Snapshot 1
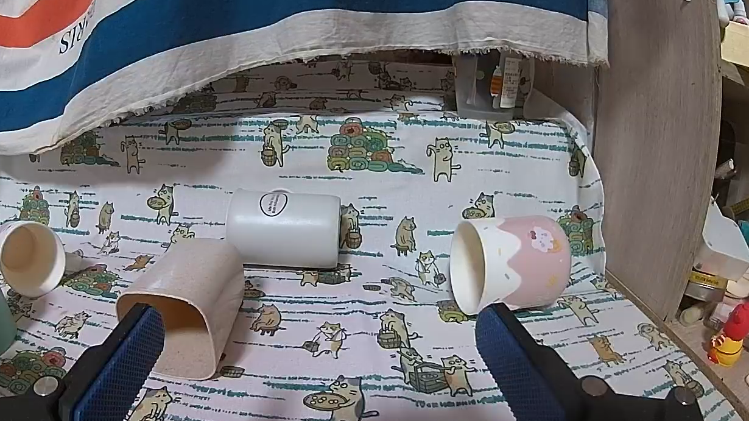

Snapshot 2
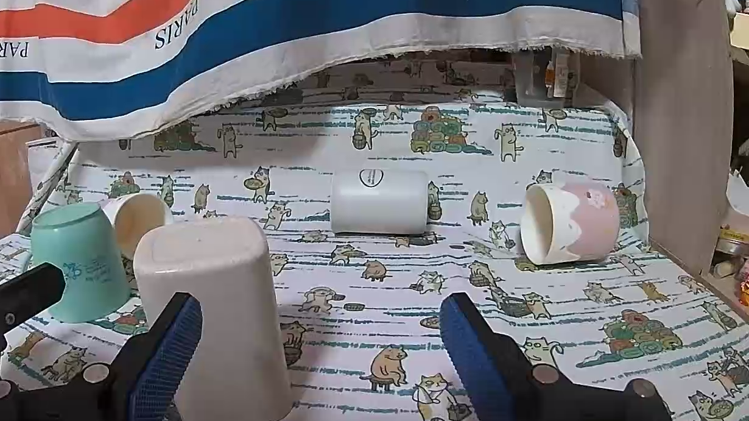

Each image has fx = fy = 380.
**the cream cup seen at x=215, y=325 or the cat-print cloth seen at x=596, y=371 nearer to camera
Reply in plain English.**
The cream cup.

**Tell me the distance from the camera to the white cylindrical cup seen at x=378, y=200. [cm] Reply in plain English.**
About 41.3cm.

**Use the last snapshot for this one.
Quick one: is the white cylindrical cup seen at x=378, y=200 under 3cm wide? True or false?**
False

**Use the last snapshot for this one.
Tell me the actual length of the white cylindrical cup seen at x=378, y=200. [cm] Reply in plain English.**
Roughly 11.1cm at its longest.

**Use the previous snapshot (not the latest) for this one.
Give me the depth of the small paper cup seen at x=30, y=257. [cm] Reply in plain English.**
The depth is 31.3cm.

